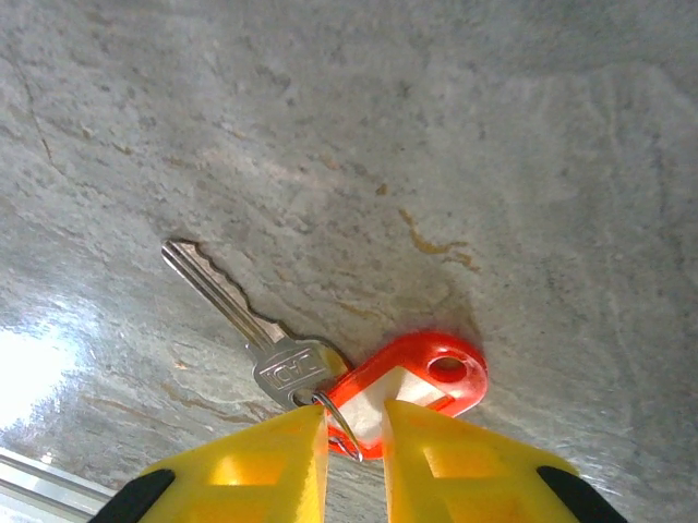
### Check which of the spot at (101,28) and the spot at (284,408) is farther from the camera.
The spot at (284,408).

### Tell me: the spot at (87,97) or the spot at (209,388), which is nearer the camera?
The spot at (87,97).

### What depth would a depth sensor at the camera report for the keys at (420,376)?
Around 8.4 centimeters.

### Are the camera and the spot at (72,62) more than 3 centimeters apart? Write 1 for yes and 0 for no.
1

### From where this photo was taken, how far away is the spot at (435,386)?
Around 8.4 centimeters.

### Please estimate how far the keys at (420,376) lies from the spot at (101,28).
Around 8.1 centimeters.

### How much distance lies between the spot at (284,408) and the spot at (87,97), point to point?
Around 7.9 centimeters.

### What is the true 3D distance from the spot at (209,388) to the spot at (201,196)?
Around 5.7 centimeters.

